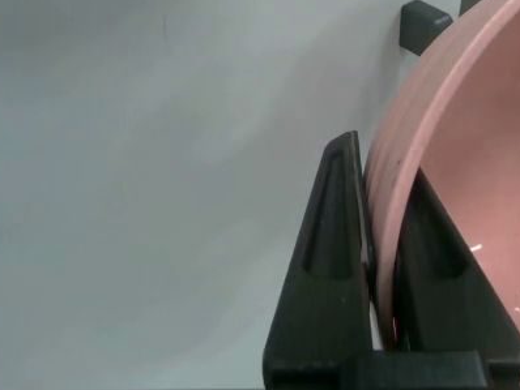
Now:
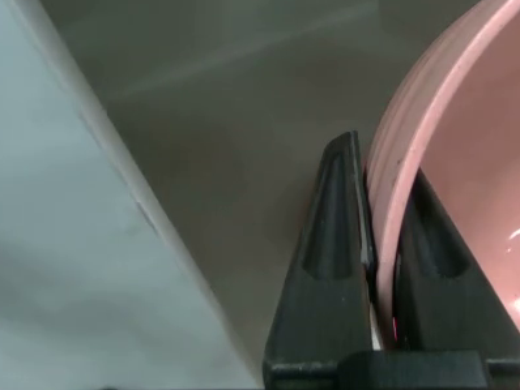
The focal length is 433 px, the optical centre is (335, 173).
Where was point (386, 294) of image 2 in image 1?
moved
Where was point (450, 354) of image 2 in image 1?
on the gripper
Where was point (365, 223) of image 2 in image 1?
on the gripper
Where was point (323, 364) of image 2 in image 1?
on the gripper
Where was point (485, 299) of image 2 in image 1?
on the gripper
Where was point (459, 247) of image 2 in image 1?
on the gripper
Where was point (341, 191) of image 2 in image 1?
on the gripper
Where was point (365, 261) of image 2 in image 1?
on the gripper
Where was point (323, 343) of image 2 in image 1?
on the gripper
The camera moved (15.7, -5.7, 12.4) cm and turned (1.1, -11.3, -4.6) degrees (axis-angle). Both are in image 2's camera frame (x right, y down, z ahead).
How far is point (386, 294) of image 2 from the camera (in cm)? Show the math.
In image 1: it moved, so can't triangulate
Estimated depth ≈ 8.2 cm
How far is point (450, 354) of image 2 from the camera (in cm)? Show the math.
In image 1: it moves with the camera, so can't triangulate
Estimated depth ≈ 6.0 cm
